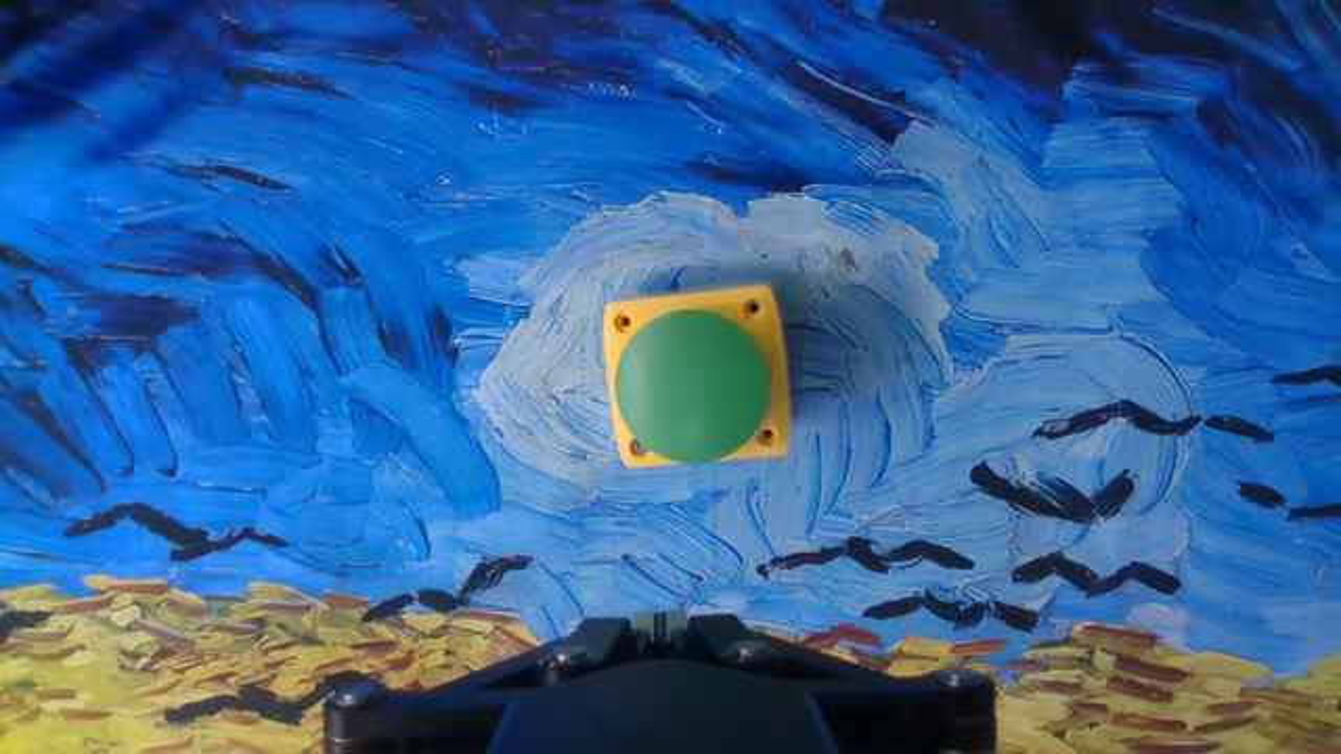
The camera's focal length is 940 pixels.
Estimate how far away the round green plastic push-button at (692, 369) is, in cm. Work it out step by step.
Actual span ≈ 5.7 cm
Edge pixels: (692, 311), (692, 461)
Span in the image = 461 - 311 = 150 px
Depth = focal length × actual span / span in the image = 940 × 5.7 / 150 = 35.7 cm
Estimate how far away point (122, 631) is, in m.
0.491
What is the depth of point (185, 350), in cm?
47.0
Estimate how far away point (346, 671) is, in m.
0.478
